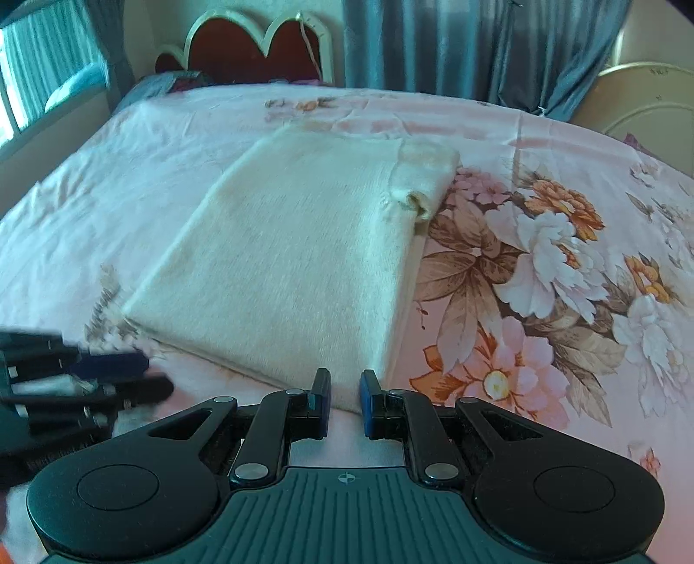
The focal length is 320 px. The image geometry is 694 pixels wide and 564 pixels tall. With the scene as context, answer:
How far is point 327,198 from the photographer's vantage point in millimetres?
227

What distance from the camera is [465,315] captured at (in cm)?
19.9

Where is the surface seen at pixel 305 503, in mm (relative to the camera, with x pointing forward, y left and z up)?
(49, 8, -37)

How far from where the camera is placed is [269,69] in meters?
1.484

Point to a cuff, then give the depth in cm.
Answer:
(418,202), 21.7 cm

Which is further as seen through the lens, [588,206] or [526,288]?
[588,206]

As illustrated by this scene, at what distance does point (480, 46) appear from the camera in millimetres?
1039

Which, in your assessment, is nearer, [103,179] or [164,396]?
[164,396]

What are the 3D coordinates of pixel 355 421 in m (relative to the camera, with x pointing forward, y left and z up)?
(0.153, -0.004, -0.061)

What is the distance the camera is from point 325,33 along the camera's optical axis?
1.262 meters

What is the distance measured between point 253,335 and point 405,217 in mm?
124

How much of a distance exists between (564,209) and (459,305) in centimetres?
19.1

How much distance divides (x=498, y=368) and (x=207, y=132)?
52.2 cm

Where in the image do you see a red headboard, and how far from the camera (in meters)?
[255, 45], 1.384 meters

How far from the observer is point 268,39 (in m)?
1.346

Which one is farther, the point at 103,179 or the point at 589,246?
the point at 103,179

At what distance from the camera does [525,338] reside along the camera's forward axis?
0.184 metres

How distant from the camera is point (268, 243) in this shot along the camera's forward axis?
0.673ft

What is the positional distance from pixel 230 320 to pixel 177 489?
0.139m
